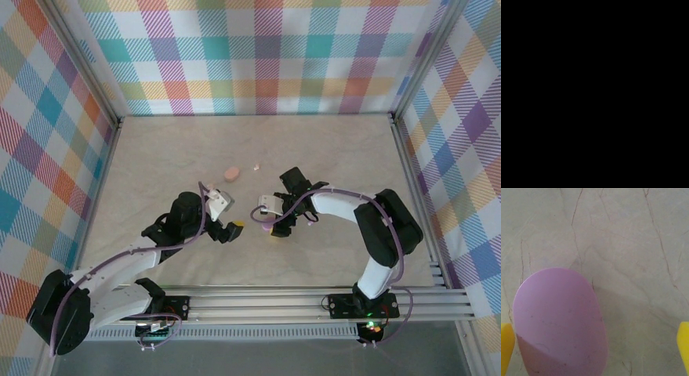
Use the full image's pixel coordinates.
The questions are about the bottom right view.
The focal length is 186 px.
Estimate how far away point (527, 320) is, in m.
0.082
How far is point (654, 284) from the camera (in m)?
0.114
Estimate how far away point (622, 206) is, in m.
0.117
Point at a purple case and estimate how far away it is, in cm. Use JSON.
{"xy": [559, 320], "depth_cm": 8.2}
